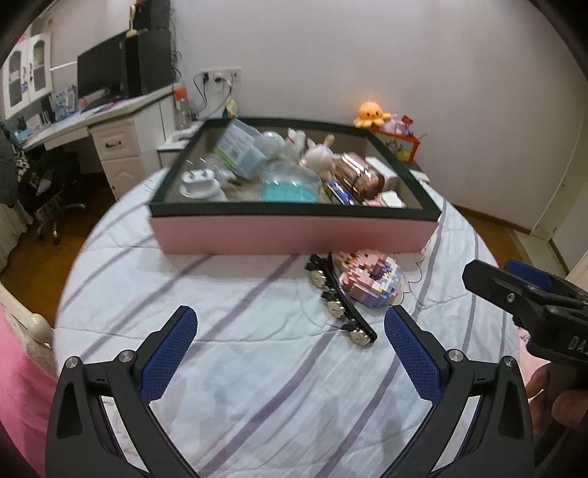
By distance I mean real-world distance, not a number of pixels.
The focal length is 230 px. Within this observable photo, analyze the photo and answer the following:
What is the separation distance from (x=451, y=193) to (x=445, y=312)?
6.022 feet

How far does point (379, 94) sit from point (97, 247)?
1.45 m

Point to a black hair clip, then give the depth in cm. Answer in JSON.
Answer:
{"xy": [340, 303], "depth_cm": 17.3}

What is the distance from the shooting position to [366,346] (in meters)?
0.16

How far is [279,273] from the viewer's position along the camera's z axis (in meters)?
0.20

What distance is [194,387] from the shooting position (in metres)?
0.12

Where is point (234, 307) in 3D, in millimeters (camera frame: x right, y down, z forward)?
(-43, 51, 170)

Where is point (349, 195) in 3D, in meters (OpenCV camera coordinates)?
(0.071, -0.055, 0.257)

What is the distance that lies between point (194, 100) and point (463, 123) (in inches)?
70.82

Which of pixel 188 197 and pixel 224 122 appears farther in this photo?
pixel 224 122

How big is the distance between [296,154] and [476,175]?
1.90 meters

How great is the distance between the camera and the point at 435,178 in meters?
1.42

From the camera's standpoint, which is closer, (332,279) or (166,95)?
(332,279)

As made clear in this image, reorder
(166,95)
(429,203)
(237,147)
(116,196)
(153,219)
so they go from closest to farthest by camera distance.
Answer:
(153,219) < (429,203) < (237,147) < (166,95) < (116,196)

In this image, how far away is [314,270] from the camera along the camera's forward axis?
0.20 metres

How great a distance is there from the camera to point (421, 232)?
20.7 cm

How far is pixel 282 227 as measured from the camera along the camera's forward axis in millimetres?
188

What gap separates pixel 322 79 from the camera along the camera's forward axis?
103.0cm
